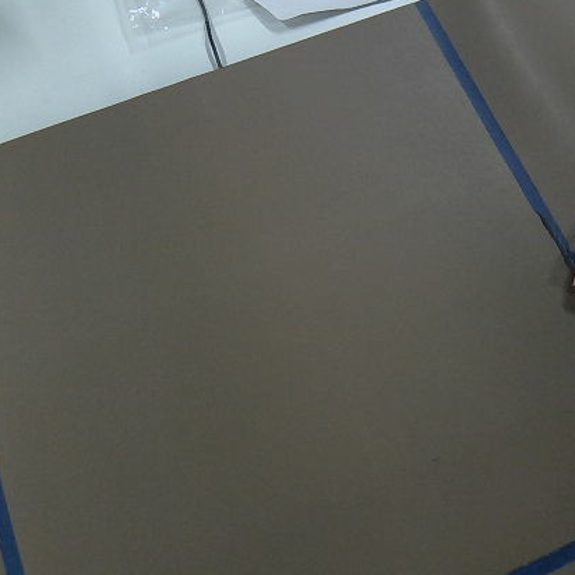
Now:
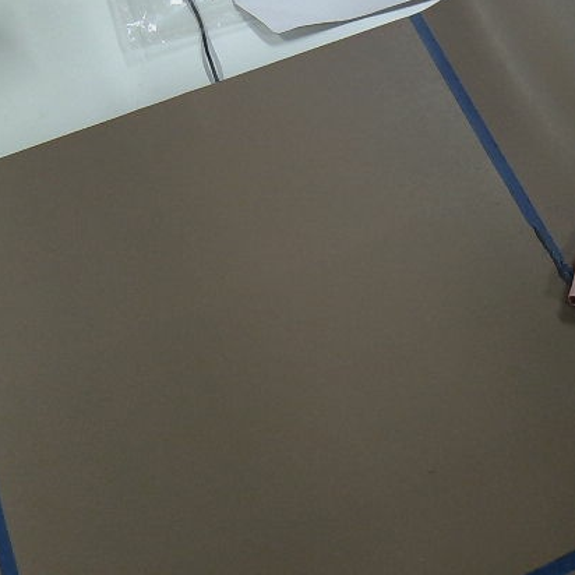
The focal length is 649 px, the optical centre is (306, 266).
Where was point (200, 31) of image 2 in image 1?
[203, 18]
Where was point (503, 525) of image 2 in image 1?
[506, 512]
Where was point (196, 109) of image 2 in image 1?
[199, 95]
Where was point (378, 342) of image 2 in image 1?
[382, 329]
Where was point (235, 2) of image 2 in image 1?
out of view
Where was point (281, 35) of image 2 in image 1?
[285, 22]
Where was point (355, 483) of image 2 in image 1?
[358, 470]
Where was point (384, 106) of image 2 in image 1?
[389, 93]
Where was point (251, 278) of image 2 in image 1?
[255, 264]
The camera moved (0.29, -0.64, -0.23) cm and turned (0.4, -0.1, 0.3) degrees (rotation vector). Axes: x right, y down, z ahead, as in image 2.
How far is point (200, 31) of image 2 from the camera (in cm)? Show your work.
Same point in image 1: (203, 18)
Lens distortion: small
With the camera's turn undone = (203, 18) rotated by (-0.4, 0.1, -0.3) degrees = (203, 24)
Disparity in y = 24 - 31 = -7 px, too small to triangulate
Estimated depth ≈ 63.5 cm
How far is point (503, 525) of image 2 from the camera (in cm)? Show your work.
Same point in image 1: (506, 512)
Lens distortion: small
With the camera's turn undone = (506, 512) rotated by (-0.4, 0.1, -0.3) degrees = (509, 516)
Disparity in y = 516 - 525 = -9 px, too small to triangulate
Estimated depth ≈ 39.7 cm
